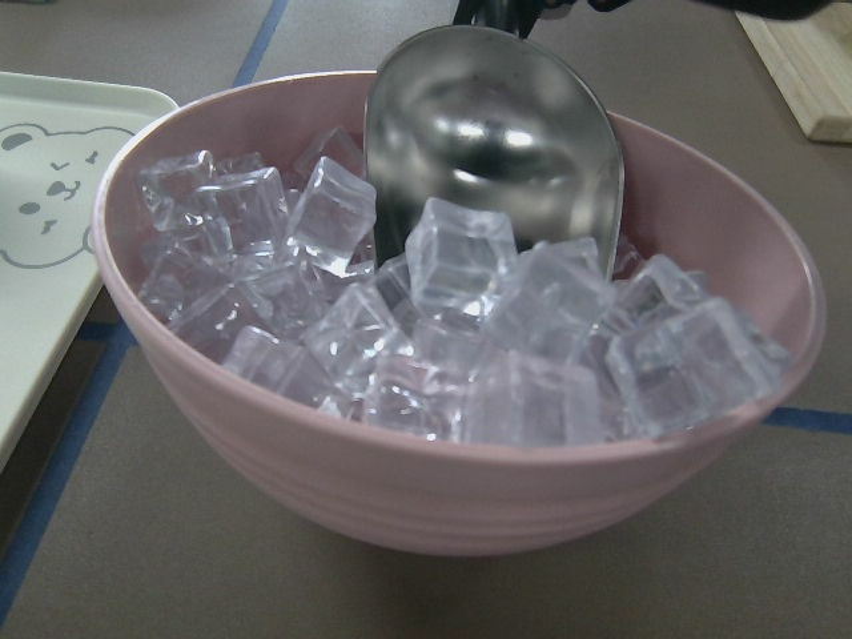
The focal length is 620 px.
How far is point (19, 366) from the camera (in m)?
0.250
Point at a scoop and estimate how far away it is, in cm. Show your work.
Position in the image: (481, 120)
Edges: (365, 140), (620, 154)
Apparent size = √((620 − 365)² + (154 − 140)²) = 255 px
Real size ≈ 9.3 cm
Depth = focal length × real size / apparent size = 620 × 9.3 / 255 = 22.6 cm
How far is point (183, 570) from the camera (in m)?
0.211
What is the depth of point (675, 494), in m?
0.240
